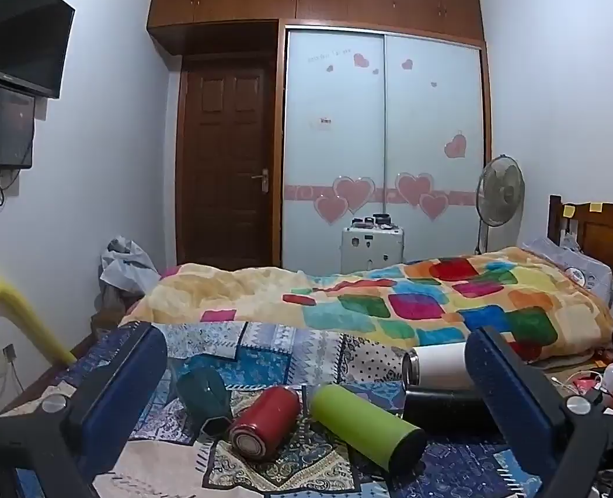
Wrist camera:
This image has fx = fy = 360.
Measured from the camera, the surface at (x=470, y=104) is 2284 millimeters away.
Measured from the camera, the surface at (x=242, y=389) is 575 millimeters away.
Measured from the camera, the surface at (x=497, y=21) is 1932 millimeters away.
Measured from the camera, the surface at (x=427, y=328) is 918 millimeters away.
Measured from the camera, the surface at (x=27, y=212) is 1155 millimeters away.
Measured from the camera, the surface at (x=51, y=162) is 1301 millimeters away.
